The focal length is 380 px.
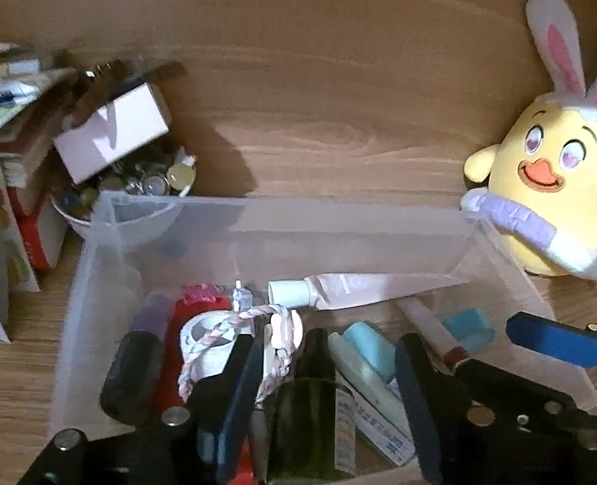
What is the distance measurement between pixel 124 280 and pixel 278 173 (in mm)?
178

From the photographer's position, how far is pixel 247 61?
26.6 cm

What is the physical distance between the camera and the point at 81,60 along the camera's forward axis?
0.227 meters

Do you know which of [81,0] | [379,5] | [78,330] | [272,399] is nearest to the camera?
[78,330]

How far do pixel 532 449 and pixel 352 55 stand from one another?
294 mm

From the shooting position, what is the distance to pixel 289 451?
14.7cm

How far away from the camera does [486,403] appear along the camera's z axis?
0.128 m

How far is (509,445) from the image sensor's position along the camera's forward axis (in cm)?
6.2

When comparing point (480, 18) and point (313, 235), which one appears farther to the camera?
point (480, 18)

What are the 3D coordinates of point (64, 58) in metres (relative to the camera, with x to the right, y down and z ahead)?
(-0.178, -0.137, 0.220)

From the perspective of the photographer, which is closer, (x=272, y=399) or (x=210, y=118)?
(x=272, y=399)

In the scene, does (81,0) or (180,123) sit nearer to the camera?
(81,0)

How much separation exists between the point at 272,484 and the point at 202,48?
27.9 cm

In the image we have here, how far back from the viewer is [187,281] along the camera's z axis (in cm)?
24.6

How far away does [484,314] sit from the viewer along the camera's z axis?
0.234 metres

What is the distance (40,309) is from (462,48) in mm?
398

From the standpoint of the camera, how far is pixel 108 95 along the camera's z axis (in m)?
0.197

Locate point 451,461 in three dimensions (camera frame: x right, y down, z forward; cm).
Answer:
(3.2, 4.7, 6.6)

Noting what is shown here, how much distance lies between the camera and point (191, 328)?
0.611 ft

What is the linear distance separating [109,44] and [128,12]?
27 millimetres

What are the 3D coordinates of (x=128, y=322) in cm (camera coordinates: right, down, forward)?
(-10.1, 4.6, 20.6)

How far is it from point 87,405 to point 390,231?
0.204 m

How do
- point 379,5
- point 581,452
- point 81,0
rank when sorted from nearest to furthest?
point 581,452 → point 81,0 → point 379,5
